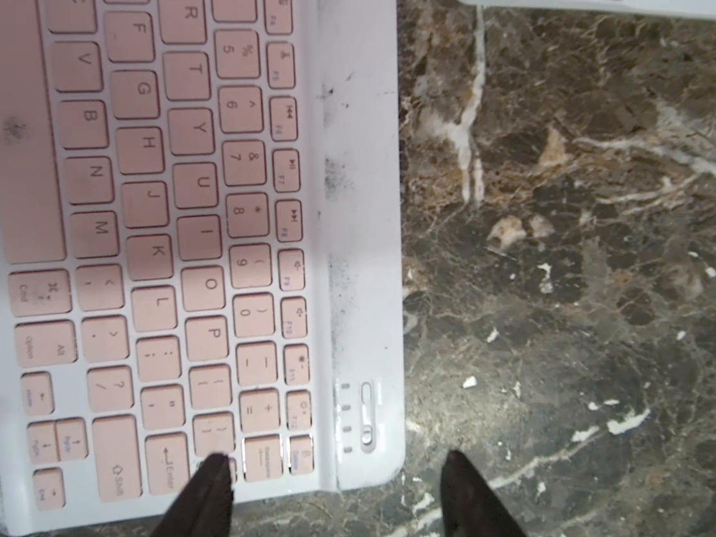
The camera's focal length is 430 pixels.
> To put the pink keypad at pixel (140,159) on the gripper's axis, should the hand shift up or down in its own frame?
You'd move up.
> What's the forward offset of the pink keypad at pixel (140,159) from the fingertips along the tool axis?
0.083 metres along the approach axis.
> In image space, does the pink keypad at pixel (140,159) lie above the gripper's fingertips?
Yes.
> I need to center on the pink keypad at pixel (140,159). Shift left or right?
Left!
